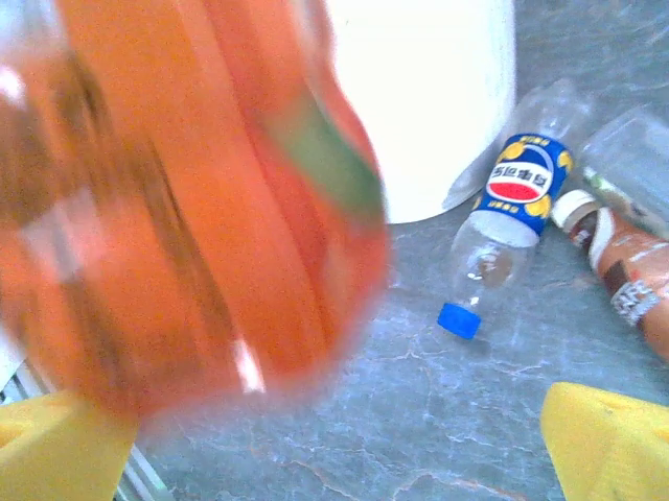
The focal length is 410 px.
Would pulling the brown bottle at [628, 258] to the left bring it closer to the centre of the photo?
yes
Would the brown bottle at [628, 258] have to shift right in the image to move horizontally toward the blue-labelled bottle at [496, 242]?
no
